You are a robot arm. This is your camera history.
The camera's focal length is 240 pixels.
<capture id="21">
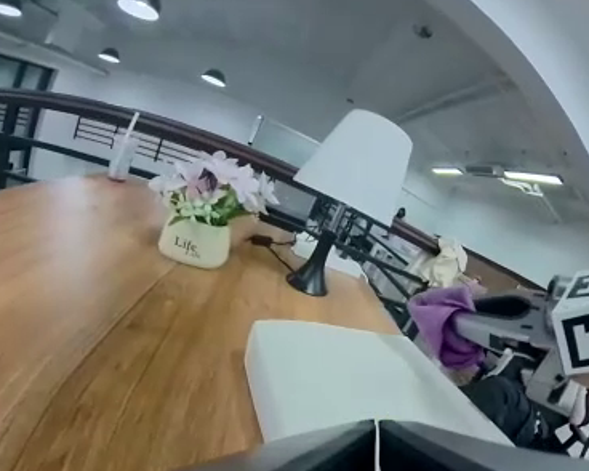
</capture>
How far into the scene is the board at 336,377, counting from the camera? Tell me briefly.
The depth is 0.19 metres.
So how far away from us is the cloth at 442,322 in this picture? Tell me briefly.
Close to 0.22 metres.
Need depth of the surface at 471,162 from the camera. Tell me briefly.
Estimated at 4.21 metres.
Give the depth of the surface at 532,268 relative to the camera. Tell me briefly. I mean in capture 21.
The depth is 3.01 metres.
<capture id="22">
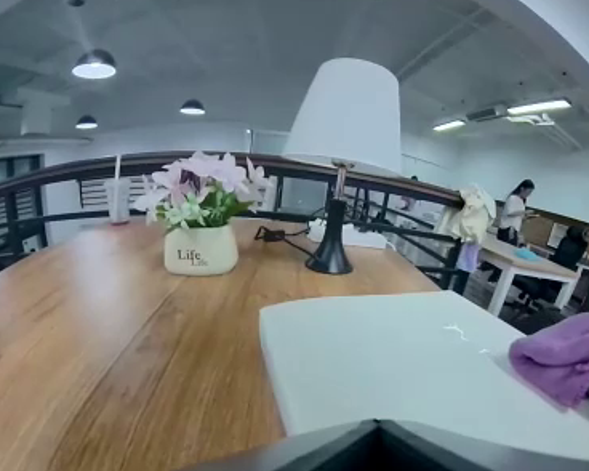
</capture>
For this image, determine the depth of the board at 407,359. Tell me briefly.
About 0.13 metres.
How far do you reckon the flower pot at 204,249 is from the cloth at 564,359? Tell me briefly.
Roughly 0.45 metres.
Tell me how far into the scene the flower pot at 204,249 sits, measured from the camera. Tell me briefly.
The depth is 0.40 metres.
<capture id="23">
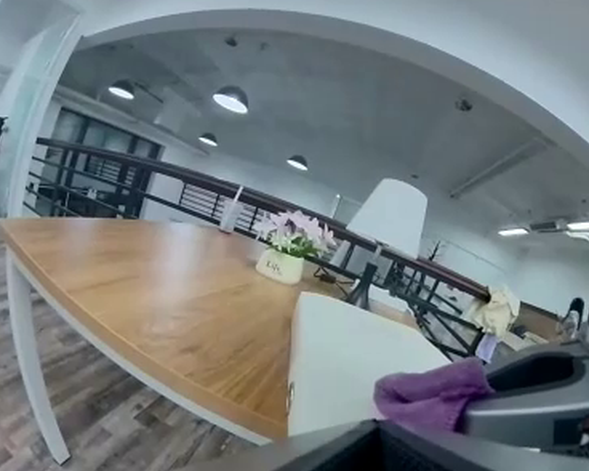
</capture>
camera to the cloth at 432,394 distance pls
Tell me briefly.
Somewhere near 0.11 metres.
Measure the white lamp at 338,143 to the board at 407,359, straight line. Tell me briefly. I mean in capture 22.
0.32 metres
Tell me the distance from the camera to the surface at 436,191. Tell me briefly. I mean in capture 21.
5.27 metres, roughly.
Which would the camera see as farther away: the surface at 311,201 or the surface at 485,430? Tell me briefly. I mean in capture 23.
Looks like the surface at 311,201.
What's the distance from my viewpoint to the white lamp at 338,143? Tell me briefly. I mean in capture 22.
0.37 metres from the camera.
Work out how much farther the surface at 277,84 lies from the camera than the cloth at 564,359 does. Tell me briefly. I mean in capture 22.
Just about 4.42 metres.
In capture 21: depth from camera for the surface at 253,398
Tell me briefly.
The depth is 0.20 metres.
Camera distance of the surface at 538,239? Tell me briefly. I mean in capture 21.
Close to 3.09 metres.
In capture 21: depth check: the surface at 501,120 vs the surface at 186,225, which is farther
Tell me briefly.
It would be the surface at 501,120.
